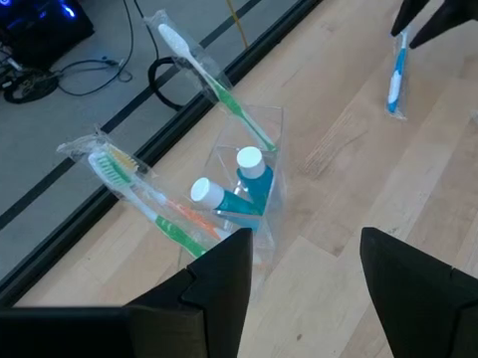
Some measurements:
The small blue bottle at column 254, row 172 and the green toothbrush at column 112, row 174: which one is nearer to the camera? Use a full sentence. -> Between the small blue bottle at column 254, row 172 and the green toothbrush at column 112, row 174, the one closer to the camera is the green toothbrush.
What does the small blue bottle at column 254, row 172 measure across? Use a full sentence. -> The width across the small blue bottle at column 254, row 172 works out to 2.8 cm.
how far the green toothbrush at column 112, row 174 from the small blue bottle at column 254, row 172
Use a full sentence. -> distance from the green toothbrush at column 112, row 174 to the small blue bottle at column 254, row 172 is roughly 12.0 cm
